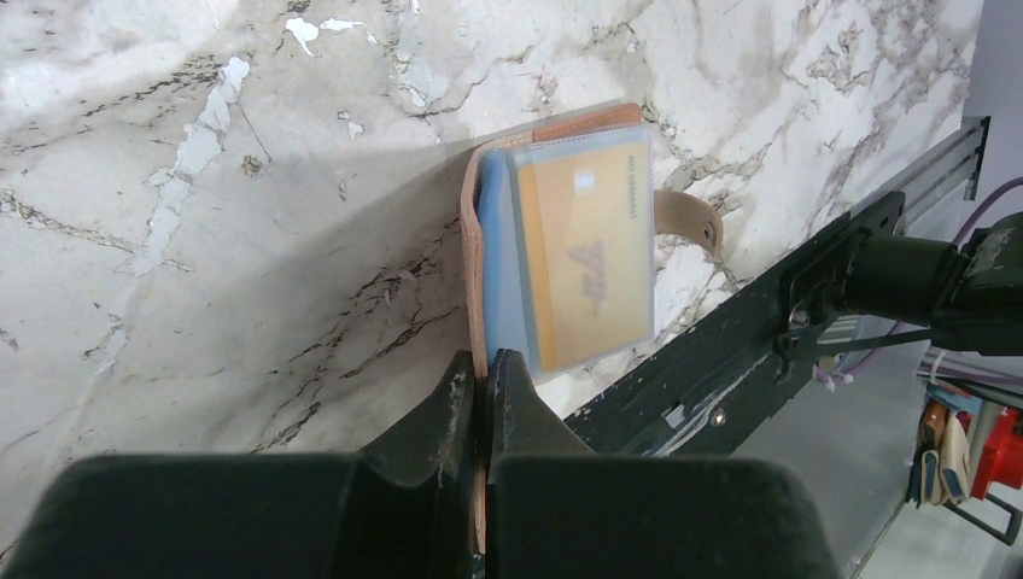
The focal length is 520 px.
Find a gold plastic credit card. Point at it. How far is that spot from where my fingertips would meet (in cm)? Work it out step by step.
Where the fingertips would meet: at (491, 362), depth ≈ 14.9 cm
Gold plastic credit card: at (584, 189), depth ≈ 19.2 cm
Ahead = object depth - fingertip depth = 19.2 - 14.9 = 4.3 cm
Right of the fingertips ≈ 3.2 cm
Down from the fingertips ≈ -5.8 cm
Straight-line distance = √(ahead² + right² + down²) = √(4.3² + 3.2² + (-5.8)²) = 7.9 cm
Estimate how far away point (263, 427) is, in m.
0.158
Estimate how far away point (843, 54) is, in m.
0.333
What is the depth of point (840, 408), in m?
0.492
